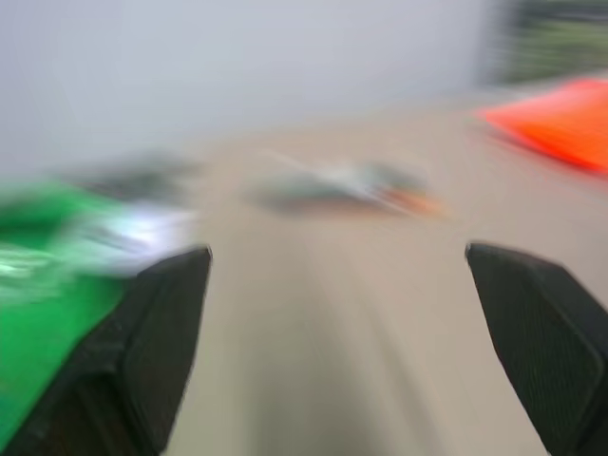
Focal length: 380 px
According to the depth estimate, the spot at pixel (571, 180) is 36.6 centimetres from the camera.
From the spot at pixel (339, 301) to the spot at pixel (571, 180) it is 27.7 centimetres.
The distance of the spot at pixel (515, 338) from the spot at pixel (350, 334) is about 17.4 centimetres.
